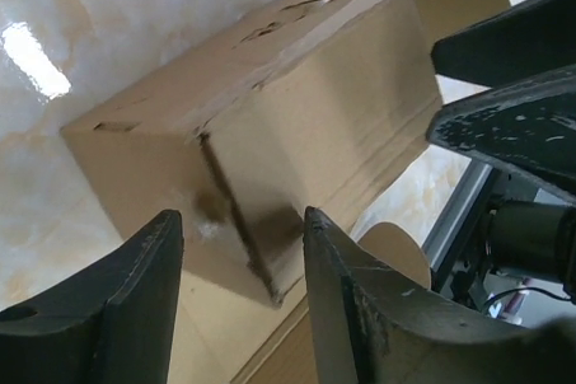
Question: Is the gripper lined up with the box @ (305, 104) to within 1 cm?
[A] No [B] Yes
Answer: A

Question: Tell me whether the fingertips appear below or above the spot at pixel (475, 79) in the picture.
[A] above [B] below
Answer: B

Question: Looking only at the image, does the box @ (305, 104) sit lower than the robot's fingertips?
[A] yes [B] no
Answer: B

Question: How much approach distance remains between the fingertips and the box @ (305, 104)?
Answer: 2.7 cm

